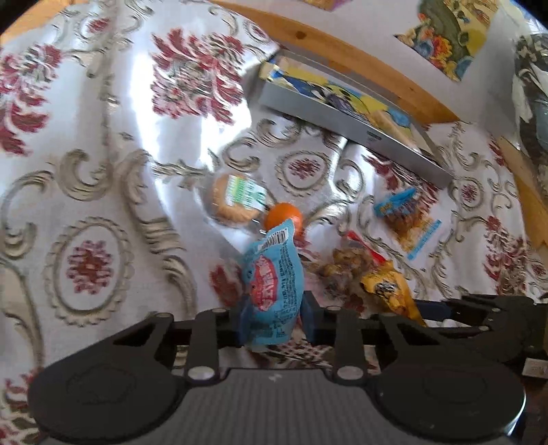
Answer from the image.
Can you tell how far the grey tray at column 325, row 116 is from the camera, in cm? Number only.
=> 31.5
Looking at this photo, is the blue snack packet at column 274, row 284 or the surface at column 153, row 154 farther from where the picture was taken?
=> surface at column 153, row 154
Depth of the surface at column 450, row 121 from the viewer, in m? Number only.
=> 0.509
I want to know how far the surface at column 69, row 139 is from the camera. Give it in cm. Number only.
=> 16.2
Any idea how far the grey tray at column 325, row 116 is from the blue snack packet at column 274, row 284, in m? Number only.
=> 0.267
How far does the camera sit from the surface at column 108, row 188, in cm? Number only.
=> 17.2
